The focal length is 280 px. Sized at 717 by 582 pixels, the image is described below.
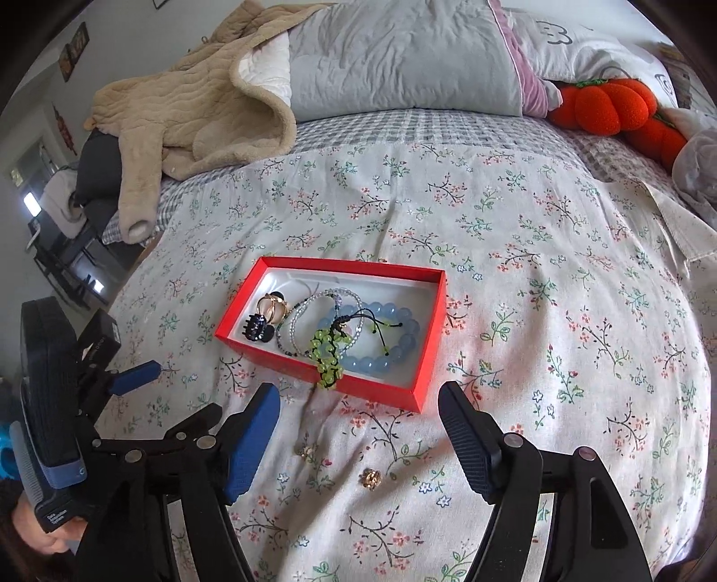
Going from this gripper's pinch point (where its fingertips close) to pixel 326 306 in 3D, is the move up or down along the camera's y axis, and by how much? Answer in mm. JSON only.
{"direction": "up", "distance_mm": 43}

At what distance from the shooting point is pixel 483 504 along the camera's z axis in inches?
5.68

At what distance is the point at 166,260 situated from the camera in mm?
424

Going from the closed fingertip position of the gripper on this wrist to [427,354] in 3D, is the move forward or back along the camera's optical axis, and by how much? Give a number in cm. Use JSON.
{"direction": "forward", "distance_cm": 3.9}

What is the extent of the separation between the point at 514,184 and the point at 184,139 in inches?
38.01

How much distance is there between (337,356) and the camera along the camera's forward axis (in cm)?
18.1

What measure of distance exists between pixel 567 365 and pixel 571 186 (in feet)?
0.907

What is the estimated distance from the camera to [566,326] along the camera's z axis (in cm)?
19.6

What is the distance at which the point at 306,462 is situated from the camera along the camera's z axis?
196 mm

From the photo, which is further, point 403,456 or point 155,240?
point 155,240

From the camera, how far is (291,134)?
42.8 centimetres

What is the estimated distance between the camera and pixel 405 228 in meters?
0.316

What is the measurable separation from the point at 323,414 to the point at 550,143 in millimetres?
566

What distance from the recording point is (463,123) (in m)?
0.438

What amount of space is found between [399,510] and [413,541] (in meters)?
0.026

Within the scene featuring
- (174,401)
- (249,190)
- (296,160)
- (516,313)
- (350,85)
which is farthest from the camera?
(350,85)

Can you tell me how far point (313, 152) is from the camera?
40.8 cm

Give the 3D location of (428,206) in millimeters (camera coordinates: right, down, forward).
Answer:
(92, -146, 342)

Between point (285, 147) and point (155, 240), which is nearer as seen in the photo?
point (285, 147)

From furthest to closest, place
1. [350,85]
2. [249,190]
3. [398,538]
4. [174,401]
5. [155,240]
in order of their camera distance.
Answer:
[155,240] → [350,85] → [249,190] → [174,401] → [398,538]

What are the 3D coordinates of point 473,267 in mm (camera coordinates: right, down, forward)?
(112, -47, 254)

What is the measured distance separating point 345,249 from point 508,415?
0.785 ft

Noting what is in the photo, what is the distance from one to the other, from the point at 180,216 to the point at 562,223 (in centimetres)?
75.0

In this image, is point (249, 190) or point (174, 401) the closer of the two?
point (174, 401)

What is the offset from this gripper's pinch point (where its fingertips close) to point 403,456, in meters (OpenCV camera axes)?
(0.030, 0.066, 0.050)

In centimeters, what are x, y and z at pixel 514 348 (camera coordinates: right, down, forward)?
(12.7, 2.7, 20.2)

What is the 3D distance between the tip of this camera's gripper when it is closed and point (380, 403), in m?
0.083
